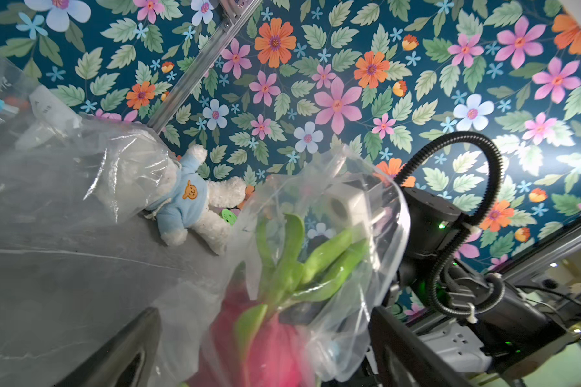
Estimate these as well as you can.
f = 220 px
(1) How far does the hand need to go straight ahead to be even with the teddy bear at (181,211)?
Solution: About 31.7 centimetres along the axis.
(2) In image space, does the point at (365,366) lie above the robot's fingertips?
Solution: No.
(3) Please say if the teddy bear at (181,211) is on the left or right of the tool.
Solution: The answer is left.
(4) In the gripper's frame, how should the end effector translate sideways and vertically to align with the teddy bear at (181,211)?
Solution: You'd move 17.8 centimetres to the left and 14.0 centimetres down.
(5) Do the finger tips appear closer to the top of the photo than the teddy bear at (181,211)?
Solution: No.
